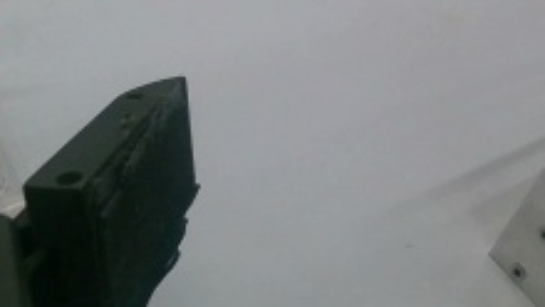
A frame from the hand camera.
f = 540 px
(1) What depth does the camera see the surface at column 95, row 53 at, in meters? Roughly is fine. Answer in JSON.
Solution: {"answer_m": 0.34}
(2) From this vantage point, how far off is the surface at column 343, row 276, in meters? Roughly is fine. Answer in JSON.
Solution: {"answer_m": 0.25}
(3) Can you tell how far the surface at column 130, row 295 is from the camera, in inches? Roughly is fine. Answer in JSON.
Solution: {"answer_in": 3}
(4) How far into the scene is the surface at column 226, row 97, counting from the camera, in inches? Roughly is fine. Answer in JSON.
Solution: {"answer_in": 13}
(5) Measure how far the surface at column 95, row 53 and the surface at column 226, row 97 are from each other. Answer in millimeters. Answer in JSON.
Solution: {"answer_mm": 87}
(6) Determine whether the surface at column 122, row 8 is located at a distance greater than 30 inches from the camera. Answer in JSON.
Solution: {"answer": false}
